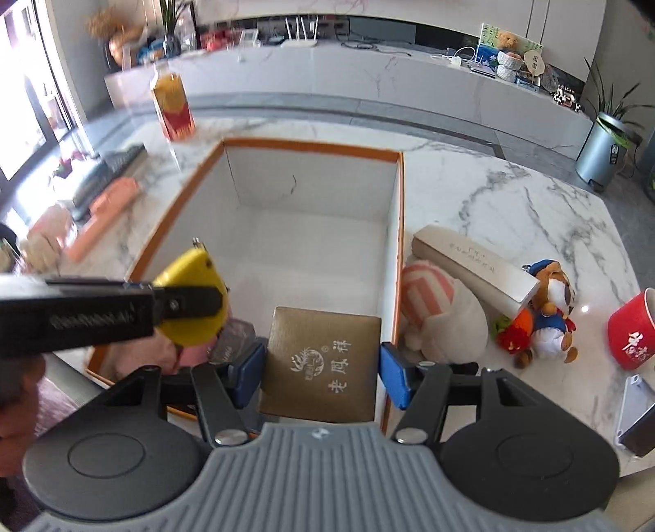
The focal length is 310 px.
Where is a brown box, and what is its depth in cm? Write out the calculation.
Pixel: (321, 362)
Endpoints: (267, 360), (376, 372)
Size in pixels = sqrt((376 - 267)^2 + (372 - 360)^2) = 110 px
Real size: about 4.8 cm
Distance = focal length * real size / size in pixels = 310 * 4.8 / 110 = 13.5 cm
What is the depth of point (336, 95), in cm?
157.5
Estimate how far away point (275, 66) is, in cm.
148.9
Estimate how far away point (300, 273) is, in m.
0.363
